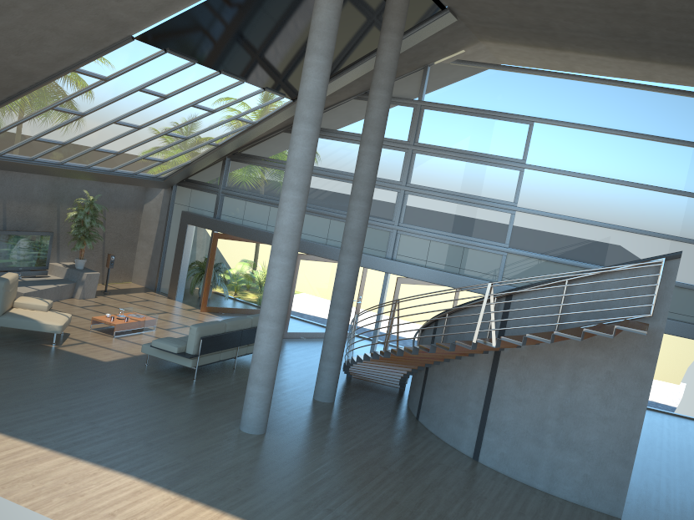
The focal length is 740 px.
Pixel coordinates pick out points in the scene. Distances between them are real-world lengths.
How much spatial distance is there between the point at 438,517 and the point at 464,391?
2825 mm

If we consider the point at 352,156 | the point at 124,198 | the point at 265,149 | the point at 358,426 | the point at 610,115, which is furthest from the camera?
the point at 124,198

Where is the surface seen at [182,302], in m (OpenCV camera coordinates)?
(-4.17, 1.08, 18.99)

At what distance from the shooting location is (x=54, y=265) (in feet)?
57.7

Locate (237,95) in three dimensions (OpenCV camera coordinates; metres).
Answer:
(-2.13, -3.22, 14.58)

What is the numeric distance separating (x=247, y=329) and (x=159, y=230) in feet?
23.7

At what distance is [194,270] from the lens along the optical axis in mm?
20268

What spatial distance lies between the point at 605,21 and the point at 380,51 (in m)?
3.77

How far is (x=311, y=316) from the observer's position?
17.4 metres

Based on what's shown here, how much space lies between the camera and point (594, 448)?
984cm

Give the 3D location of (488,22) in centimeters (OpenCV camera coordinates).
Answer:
(263, -440, 1361)

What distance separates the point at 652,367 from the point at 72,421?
7598 mm

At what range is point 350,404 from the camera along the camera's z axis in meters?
12.7

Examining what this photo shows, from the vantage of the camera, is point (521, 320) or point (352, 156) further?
point (352, 156)

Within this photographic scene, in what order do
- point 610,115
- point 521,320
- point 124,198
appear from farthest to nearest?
1. point 124,198
2. point 610,115
3. point 521,320

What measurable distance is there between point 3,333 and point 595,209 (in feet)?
37.4

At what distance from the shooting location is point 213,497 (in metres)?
8.27

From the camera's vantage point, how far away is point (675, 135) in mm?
14379

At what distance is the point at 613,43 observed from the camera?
13.4 metres

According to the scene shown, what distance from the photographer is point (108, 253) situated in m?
19.4

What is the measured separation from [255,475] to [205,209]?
10.9m

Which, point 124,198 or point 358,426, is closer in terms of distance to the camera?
point 358,426

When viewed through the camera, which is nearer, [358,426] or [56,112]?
[358,426]
